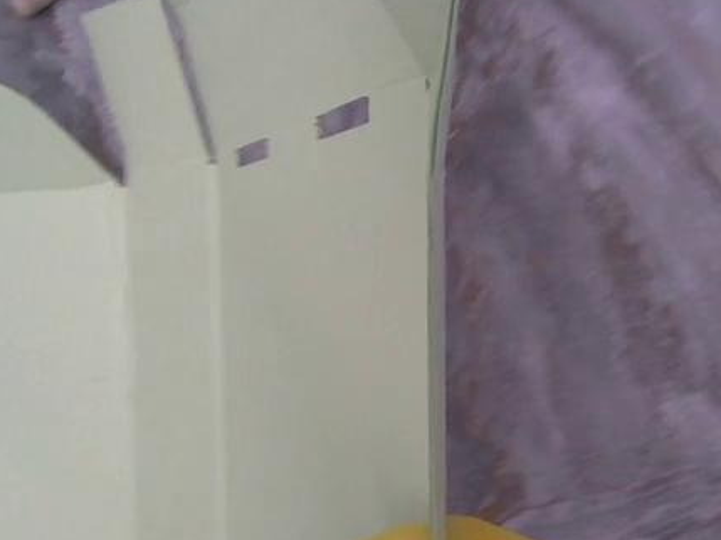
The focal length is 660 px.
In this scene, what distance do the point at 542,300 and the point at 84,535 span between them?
9.27 inches

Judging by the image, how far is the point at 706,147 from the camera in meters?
0.38

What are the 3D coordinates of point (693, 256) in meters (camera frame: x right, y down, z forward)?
(0.189, -0.008, 0.357)

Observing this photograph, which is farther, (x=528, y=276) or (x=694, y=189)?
(x=694, y=189)

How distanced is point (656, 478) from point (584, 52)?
0.24m

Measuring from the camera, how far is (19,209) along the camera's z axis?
18.1cm

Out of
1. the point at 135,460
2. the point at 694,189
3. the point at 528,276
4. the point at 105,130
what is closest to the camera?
the point at 135,460

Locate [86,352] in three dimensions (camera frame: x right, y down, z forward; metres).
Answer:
(-0.069, 0.021, 0.172)

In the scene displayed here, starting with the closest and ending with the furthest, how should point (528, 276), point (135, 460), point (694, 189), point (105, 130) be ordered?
point (135, 460)
point (105, 130)
point (528, 276)
point (694, 189)

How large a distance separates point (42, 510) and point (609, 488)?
0.812 feet

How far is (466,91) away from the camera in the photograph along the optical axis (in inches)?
14.04

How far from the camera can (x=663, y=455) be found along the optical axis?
1.034 feet

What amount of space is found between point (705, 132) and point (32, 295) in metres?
0.37

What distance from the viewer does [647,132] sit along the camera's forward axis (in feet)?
1.24

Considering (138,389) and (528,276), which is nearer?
(138,389)

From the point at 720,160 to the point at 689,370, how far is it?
0.451 ft

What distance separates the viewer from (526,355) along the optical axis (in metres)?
0.32

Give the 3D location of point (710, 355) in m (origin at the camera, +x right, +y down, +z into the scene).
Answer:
(0.191, 0.047, 0.339)

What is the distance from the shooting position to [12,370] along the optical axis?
0.17 meters

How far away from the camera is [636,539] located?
0.30 metres

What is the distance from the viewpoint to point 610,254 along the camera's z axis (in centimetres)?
34.5

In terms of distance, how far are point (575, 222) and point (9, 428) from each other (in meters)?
0.28
